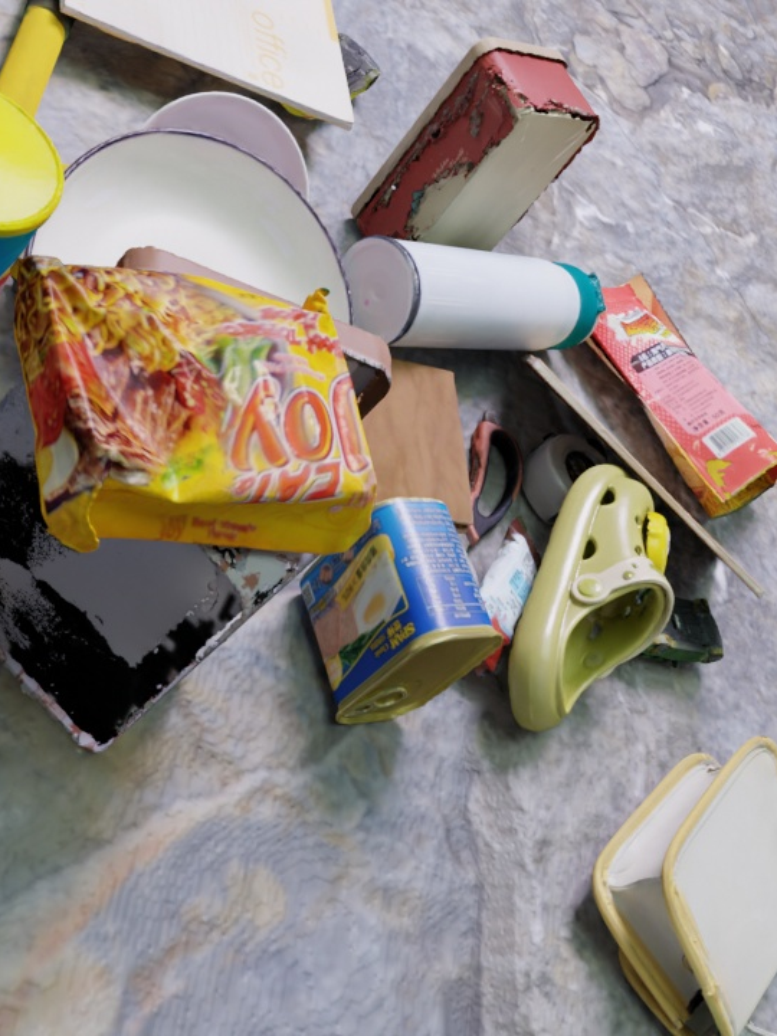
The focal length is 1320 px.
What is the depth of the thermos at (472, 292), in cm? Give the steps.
Edges: (344, 274), (603, 309)
Physical size across the view ≈ 17.4 cm
Size in pixels = √((603 − 344)² + (309 − 274)²) = 261 px
Distance = focal length × physical size / size in pixels = 1320 × 17.4 / 261 = 88.0 cm
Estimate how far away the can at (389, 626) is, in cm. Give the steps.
Edges: (374, 507), (449, 686)
Physical size across the view ≈ 10.1 cm
Size in pixels = √((449 − 374)² + (686 − 507)²) = 194 px
Distance = focal length × physical size / size in pixels = 1320 × 10.1 / 194 = 68.7 cm
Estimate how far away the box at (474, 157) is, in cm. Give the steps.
Edges: (552, 51), (406, 240)
Physical size across the view ≈ 15.8 cm
Size in pixels = √((552 − 406)² + (240 − 51)²) = 239 px
Distance = focal length × physical size / size in pixels = 1320 × 15.8 / 239 = 87.3 cm
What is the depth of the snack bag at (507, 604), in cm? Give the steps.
Edges: (529, 539), (479, 670)
Physical size across the view ≈ 8.3 cm
Size in pixels = √((529 − 479)² + (670 − 539)²) = 140 px
Distance = focal length × physical size / size in pixels = 1320 × 8.3 / 140 = 78.3 cm
